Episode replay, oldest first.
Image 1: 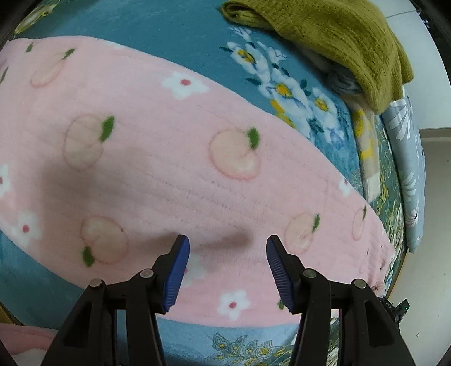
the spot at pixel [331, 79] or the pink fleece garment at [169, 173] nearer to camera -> The pink fleece garment at [169, 173]
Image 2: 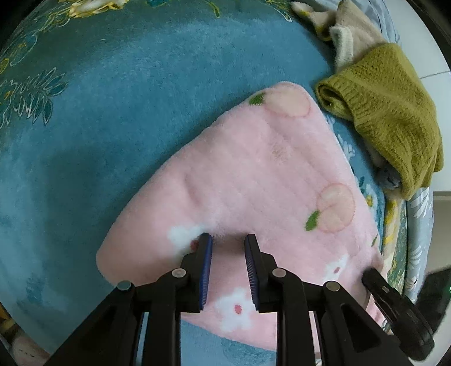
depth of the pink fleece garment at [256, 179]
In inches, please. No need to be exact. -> 5 in
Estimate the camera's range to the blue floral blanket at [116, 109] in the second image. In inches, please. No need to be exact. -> 5 in
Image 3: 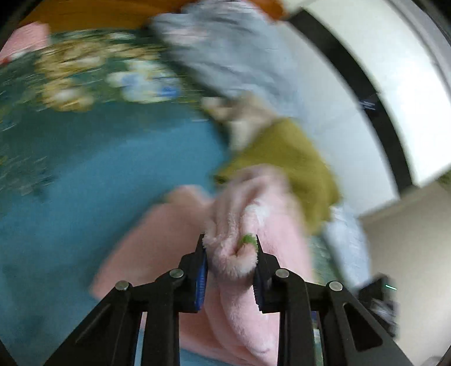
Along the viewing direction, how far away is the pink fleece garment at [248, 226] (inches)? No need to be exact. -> 4 in
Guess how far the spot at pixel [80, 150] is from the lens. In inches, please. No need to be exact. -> 8 in
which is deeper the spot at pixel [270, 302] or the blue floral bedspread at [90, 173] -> The blue floral bedspread at [90, 173]
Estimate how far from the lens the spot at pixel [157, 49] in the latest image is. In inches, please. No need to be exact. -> 16 in
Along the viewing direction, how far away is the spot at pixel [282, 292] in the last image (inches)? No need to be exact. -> 3 in
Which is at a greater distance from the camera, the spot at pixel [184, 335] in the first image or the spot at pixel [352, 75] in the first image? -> The spot at pixel [352, 75] in the first image
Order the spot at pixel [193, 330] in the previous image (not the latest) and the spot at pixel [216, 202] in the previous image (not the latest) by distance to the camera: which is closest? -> The spot at pixel [216, 202] in the previous image (not the latest)
